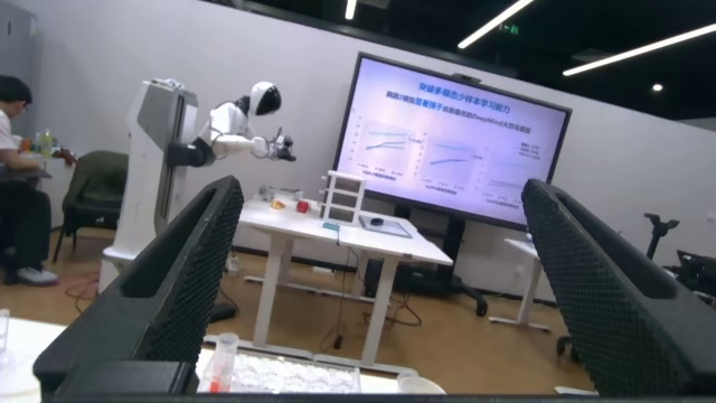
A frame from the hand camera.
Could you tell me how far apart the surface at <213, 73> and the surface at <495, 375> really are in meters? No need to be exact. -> That's roughly 3.2 meters.
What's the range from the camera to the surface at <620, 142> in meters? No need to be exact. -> It's 3.5 meters away.
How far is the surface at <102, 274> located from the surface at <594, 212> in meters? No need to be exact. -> Looks like 4.1 meters.
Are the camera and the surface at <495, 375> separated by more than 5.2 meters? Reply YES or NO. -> NO
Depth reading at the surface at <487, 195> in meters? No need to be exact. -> The surface at <487, 195> sits about 3.2 meters away.
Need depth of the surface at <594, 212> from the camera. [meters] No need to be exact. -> 3.6 meters.
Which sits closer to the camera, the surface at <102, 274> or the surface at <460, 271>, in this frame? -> The surface at <102, 274> is closer.
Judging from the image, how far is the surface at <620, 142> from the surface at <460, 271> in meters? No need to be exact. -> Around 2.0 meters, point to point.
